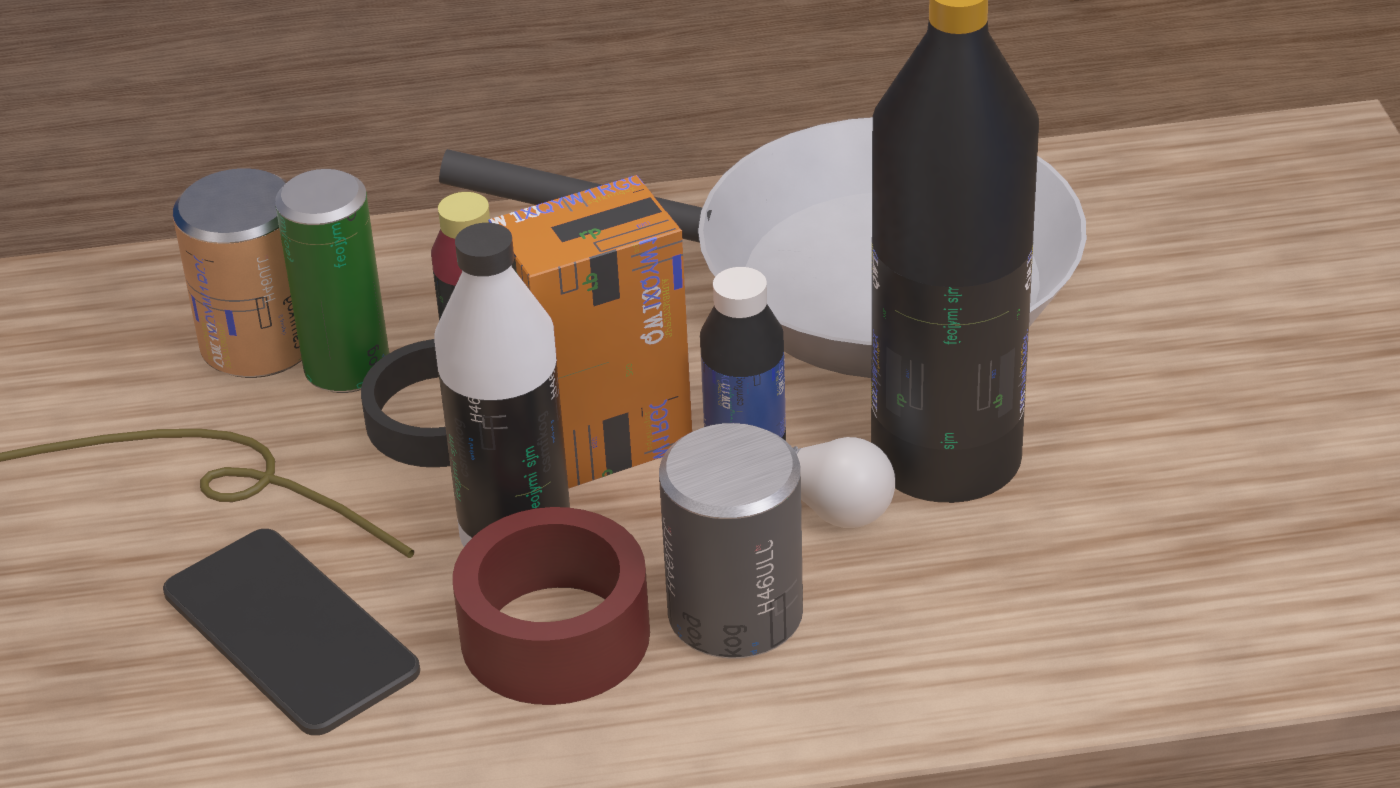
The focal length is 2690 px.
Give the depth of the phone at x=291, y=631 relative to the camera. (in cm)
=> 146 cm
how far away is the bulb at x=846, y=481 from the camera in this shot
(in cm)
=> 149 cm
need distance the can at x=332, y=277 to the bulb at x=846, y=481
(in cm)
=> 33 cm
